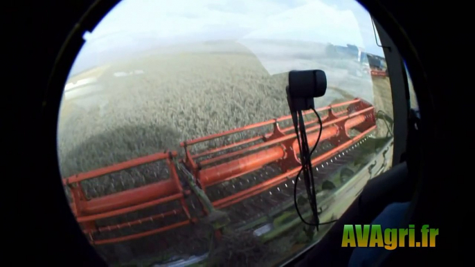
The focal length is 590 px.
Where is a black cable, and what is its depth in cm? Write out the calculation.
Location: (308, 165)
Endpoints: (309, 225), (312, 108)
Size in pixels = sqrt((312 - 309)**2 + (225 - 108)**2) = 117 px
Actual size ~ 32.0 cm
Depth = focal length * actual size / size in pixels = 590 * 32.0 / 117 = 161.4 cm
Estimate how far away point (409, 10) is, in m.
1.00
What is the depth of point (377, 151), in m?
1.66
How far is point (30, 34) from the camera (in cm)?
95.6
